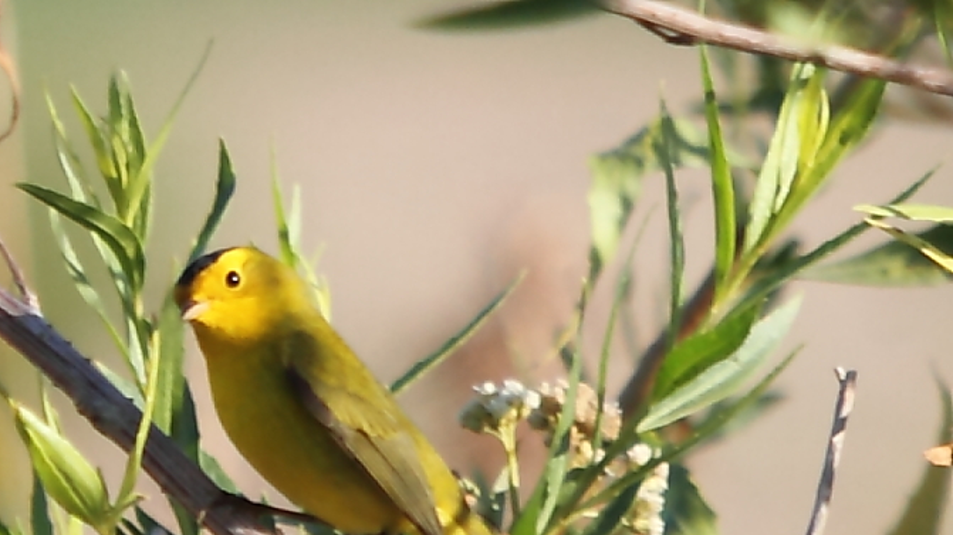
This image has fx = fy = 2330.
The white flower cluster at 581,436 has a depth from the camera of 16.4 inches.
